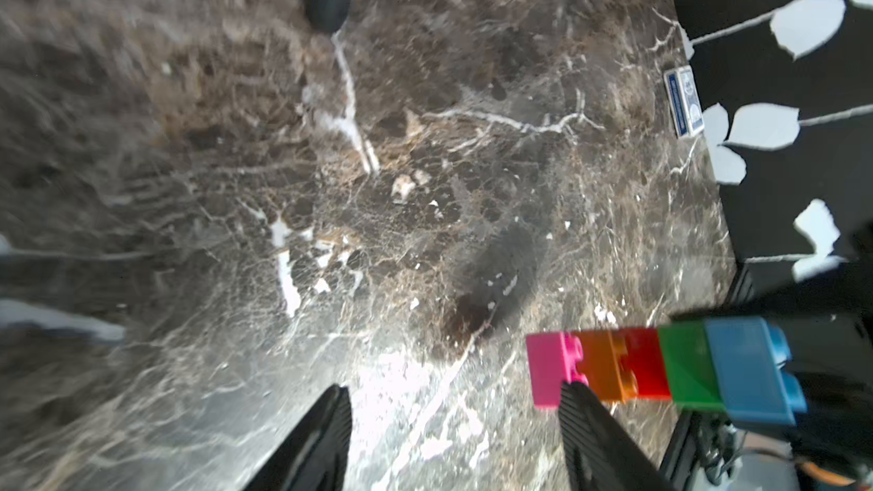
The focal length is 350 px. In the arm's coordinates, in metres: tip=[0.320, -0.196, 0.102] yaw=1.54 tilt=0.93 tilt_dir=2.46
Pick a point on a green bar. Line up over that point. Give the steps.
Green bar: pixel (680, 336)
Spot straight below the gripper: (331, 352)
Gap right in the image ≈ 0.118 m
Gap up in the image ≈ 0.006 m
Image right, in the arm's axes = (cos(yaw), sin(yaw)) = (cos(1.54), sin(1.54)) = (0.031, 1.000)
Image up, in the arm's axes = (-sin(yaw), cos(yaw)) = (-1.000, 0.031)
Move = gap right · image right + gap up · image up = 0.118 · (0.031, 1.000) + 0.006 · (-1.000, 0.031) = (-0.002, 0.118) m
Goal = tip + move = (0.320, -0.196) + (-0.002, 0.118) = (0.318, -0.078) m
Length of the move = √((-0.002)² + 0.118²) = 0.118 m
Lined up before moving (within 0.02 m)? 0.118 ≥ 0.02, so no
